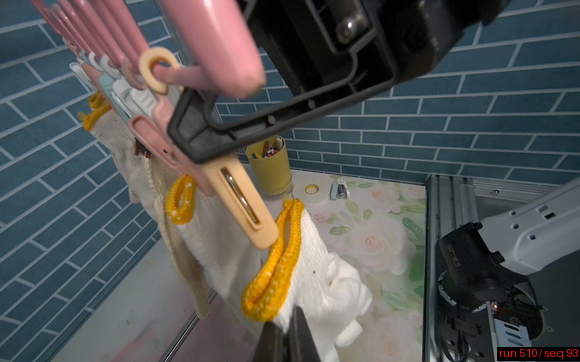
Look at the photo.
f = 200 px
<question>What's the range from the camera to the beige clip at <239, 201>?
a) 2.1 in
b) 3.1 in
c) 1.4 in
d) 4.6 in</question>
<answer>b</answer>
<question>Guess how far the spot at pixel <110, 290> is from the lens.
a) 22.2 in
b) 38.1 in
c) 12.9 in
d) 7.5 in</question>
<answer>a</answer>
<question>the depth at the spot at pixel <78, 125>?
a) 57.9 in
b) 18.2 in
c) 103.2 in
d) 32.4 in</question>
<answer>b</answer>
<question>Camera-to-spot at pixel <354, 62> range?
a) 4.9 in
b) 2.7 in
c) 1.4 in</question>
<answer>b</answer>
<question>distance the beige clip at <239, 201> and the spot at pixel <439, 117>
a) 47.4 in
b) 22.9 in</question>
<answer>b</answer>
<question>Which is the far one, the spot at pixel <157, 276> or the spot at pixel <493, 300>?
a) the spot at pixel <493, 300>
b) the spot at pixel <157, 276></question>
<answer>b</answer>
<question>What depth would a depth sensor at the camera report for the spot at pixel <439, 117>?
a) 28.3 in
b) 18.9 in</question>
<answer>b</answer>
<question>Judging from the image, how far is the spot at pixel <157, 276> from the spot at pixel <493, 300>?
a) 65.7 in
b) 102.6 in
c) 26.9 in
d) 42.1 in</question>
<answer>c</answer>
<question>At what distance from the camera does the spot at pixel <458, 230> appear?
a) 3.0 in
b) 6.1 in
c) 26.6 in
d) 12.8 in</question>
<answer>d</answer>
